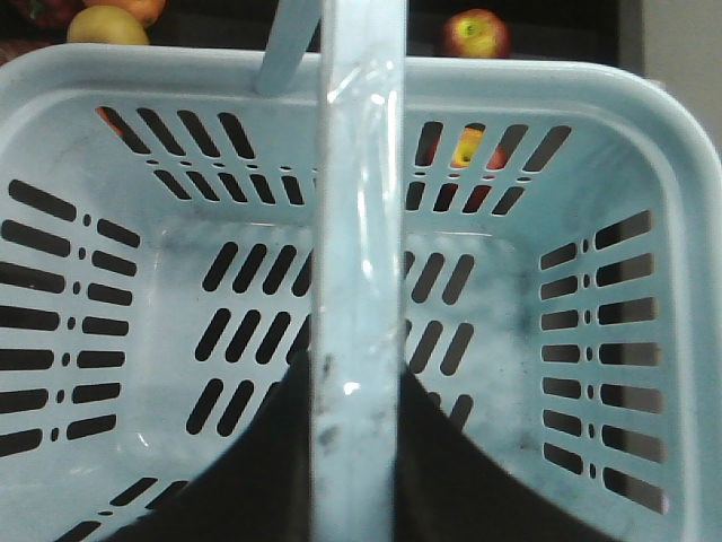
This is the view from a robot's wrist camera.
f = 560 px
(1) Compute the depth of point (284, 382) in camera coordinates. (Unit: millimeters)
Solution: 99
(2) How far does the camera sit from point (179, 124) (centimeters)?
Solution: 23.5
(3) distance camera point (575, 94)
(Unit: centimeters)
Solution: 19.9
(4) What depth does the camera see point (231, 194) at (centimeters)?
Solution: 31.1
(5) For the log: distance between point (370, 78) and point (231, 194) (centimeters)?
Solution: 22.7
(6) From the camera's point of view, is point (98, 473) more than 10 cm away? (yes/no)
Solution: yes
